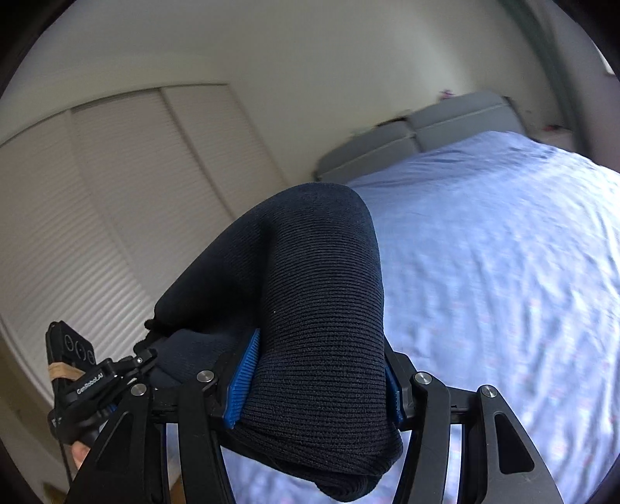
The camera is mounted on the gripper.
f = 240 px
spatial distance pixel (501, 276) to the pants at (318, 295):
18.3 inches.
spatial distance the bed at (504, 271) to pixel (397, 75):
78.5 inches.
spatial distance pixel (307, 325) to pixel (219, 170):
78.7 inches.
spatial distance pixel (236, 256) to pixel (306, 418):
4.0 inches.
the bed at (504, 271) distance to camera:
14.7 inches.
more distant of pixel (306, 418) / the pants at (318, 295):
The pants at (318, 295).
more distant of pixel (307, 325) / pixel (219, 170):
Pixel (219, 170).
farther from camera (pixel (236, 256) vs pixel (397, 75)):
Pixel (397, 75).
